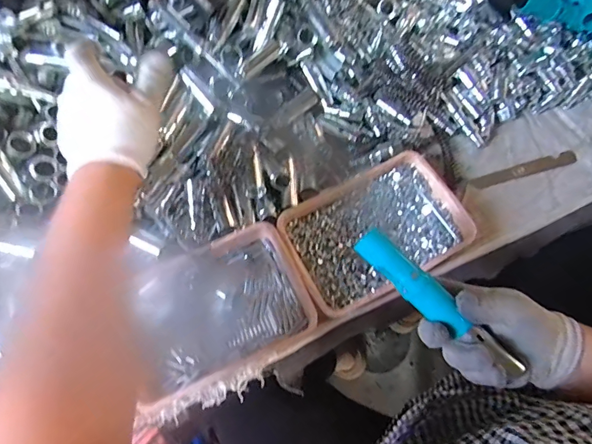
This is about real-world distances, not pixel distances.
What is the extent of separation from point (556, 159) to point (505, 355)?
0.32 metres

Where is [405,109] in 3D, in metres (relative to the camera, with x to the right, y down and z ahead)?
(0.143, -0.145, 0.521)

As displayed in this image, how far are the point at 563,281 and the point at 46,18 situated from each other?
0.84 meters

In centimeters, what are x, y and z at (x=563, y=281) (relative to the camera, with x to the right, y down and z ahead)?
(46.3, 10.3, 68.0)

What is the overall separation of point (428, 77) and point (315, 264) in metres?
0.28

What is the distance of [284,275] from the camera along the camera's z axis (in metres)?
0.47

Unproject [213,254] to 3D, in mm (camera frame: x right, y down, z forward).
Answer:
(-94, 38, 473)

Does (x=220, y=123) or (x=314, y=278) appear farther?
(x=220, y=123)

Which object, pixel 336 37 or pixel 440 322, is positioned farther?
pixel 336 37

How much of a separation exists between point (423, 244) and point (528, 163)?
7.92 inches

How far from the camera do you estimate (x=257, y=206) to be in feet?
1.58

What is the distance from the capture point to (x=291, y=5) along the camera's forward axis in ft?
1.69

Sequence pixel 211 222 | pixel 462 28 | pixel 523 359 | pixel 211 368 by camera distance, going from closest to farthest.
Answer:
pixel 523 359 < pixel 211 368 < pixel 211 222 < pixel 462 28

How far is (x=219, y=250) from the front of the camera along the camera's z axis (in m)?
0.47

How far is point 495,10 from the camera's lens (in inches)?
21.78

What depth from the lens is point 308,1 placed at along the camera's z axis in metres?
0.52

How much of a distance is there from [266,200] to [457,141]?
11.01 inches

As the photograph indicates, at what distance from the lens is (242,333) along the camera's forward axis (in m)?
0.45

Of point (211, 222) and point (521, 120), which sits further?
point (521, 120)

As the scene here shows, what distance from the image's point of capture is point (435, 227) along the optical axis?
0.48 metres

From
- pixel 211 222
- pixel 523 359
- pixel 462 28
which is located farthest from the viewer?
pixel 462 28

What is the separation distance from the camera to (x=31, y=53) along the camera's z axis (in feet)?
1.50

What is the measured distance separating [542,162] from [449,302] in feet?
1.01
